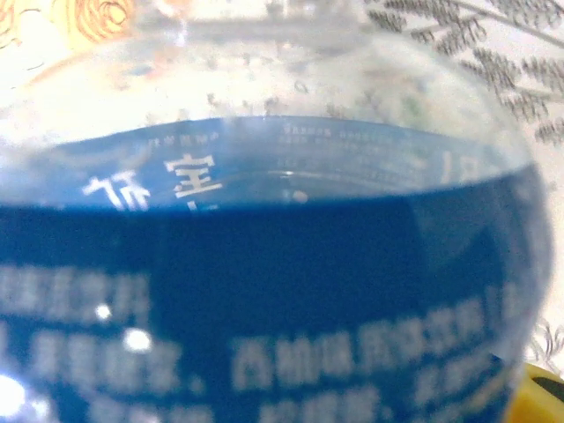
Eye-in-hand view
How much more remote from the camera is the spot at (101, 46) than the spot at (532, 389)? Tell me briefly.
Relative to the spot at (532, 389), the spot at (101, 46) is further back by 30 mm.
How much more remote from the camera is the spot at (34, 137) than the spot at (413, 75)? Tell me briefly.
Relative to the spot at (413, 75), the spot at (34, 137) is further back by 22 mm.
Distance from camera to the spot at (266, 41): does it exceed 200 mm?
No.
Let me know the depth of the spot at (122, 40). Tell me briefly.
From where the picture was taken, the spot at (122, 40) is about 88 mm away.
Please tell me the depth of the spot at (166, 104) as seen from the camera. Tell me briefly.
The camera is separated from the spot at (166, 104) by 93 mm.
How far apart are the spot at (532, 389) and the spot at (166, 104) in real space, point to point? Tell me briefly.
As the crow flies, the spot at (532, 389) to the spot at (166, 104) is 102 mm.
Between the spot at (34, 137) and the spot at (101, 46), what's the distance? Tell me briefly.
As the crow flies, the spot at (34, 137) to the spot at (101, 46) is 37 mm.
